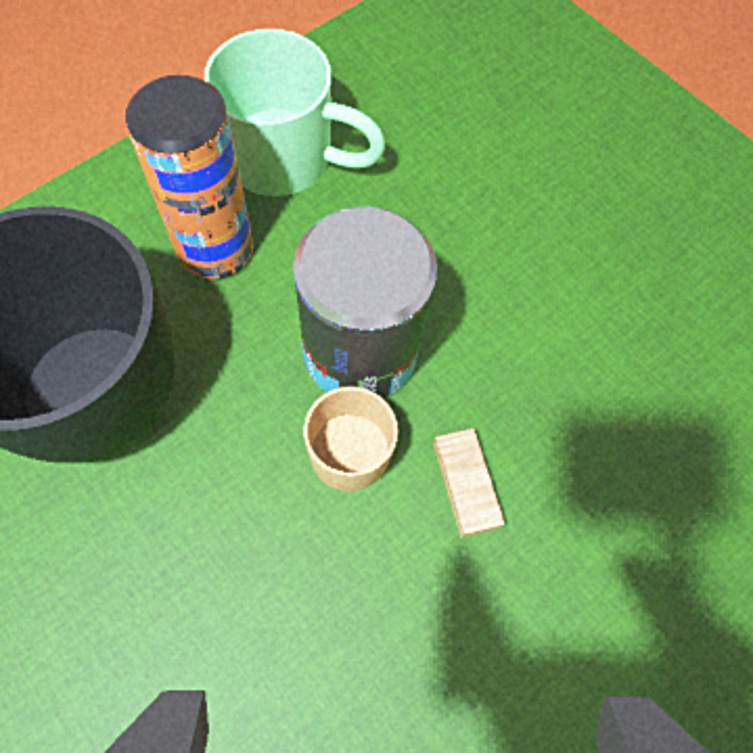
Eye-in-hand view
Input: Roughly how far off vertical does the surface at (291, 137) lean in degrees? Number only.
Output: 0
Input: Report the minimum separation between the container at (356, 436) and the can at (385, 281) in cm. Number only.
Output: 0.6
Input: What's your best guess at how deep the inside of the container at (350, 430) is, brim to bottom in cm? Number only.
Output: 4.0
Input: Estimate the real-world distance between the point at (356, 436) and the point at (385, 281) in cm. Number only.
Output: 11.7
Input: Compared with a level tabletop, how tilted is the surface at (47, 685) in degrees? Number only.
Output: 0
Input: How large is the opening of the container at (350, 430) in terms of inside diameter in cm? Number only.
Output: 4.9
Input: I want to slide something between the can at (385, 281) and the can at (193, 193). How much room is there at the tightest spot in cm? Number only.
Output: 6.4
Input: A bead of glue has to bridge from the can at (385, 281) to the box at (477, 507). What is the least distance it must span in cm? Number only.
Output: 4.0
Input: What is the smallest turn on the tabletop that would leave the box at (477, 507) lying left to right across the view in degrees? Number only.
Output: 76
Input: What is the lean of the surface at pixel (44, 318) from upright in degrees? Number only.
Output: 16
